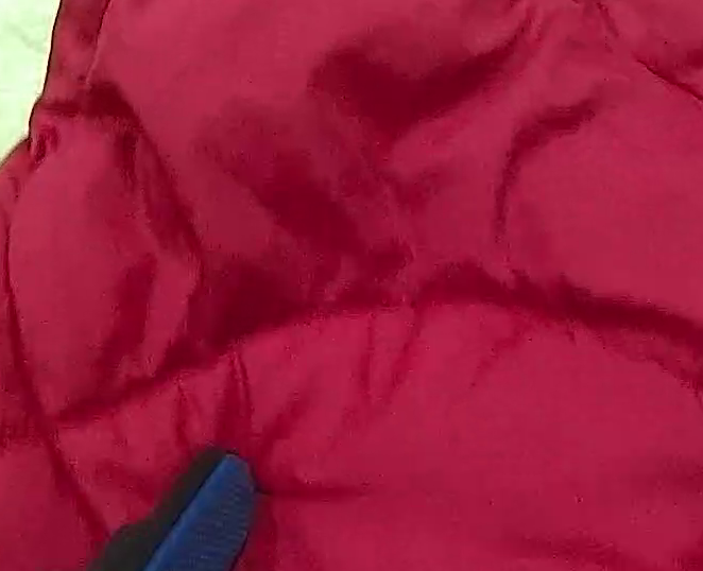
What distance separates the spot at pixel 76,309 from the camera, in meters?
0.13 m.
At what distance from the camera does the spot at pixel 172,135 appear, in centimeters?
13 cm.
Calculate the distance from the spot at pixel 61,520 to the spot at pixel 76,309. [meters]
0.04 m.
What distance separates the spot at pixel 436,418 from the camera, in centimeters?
11 cm.
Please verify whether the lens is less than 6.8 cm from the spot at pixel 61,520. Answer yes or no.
No.
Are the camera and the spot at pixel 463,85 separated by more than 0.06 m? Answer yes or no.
Yes.
